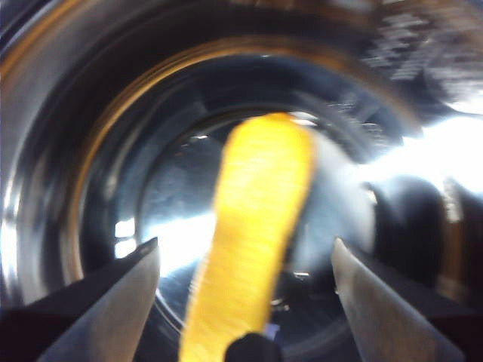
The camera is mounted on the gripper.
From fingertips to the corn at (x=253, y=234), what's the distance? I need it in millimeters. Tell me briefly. The Euclidean distance from the gripper fingertips to the corn at (x=253, y=234) is 5 mm.
